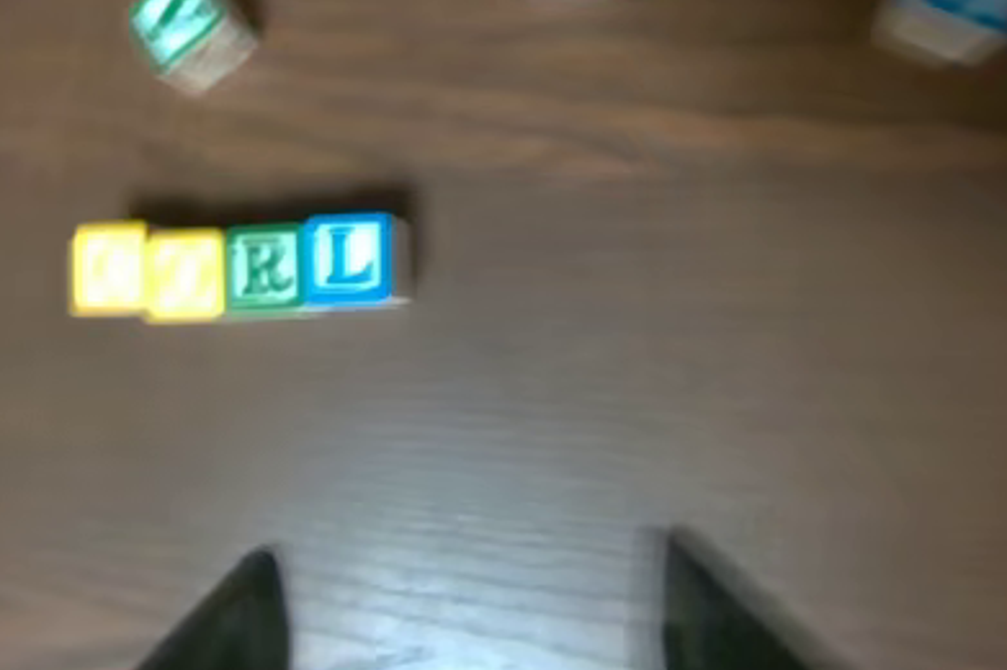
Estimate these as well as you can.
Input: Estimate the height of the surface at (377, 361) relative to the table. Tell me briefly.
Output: Its height is 0.0 inches.
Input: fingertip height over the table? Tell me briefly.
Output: The drop is 8.3 inches.
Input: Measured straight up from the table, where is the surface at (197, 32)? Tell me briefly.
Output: Its height is 1.2 inches.
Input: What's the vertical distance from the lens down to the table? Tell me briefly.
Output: It's 12.0 inches up.
